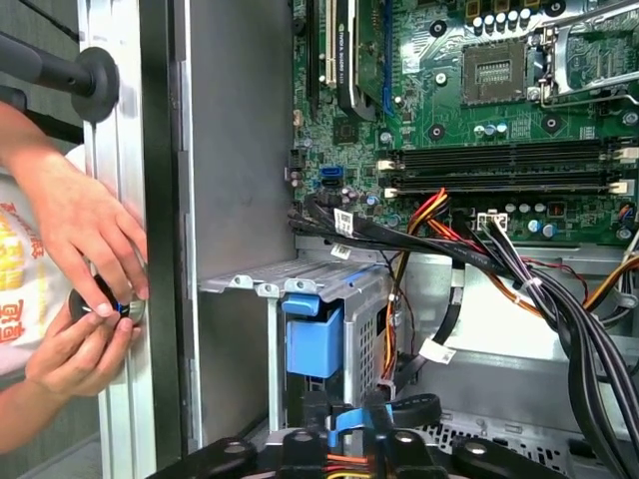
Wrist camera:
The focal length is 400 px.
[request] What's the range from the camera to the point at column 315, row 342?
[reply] 190mm
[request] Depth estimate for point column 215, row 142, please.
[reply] 248mm
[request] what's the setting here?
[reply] Inside an open desktop computer case
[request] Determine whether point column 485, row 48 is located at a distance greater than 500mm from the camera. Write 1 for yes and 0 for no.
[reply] 0
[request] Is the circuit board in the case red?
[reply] No, the circuit board is green.
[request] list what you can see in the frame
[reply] An open computer case with a motherboard, an expansion card, cable bundles and a blue plastic part, plus a person's hands, a metal rail and black gripper parts at the bottom edge.
